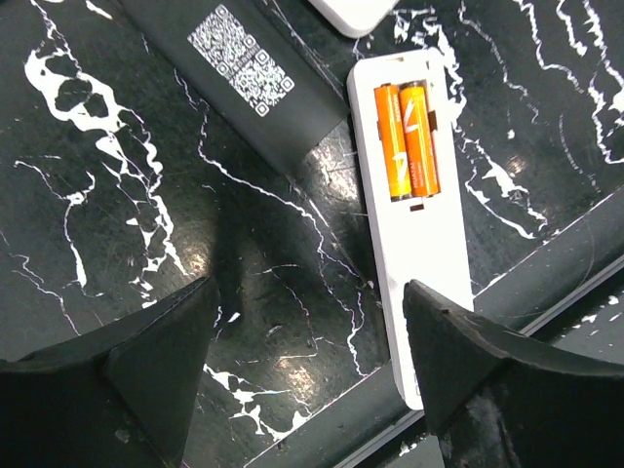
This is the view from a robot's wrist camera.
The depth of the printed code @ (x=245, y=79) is 5.8 inches.
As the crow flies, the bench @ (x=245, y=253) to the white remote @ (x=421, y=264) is 3.0 inches.
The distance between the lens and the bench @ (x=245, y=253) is 6.8 inches.
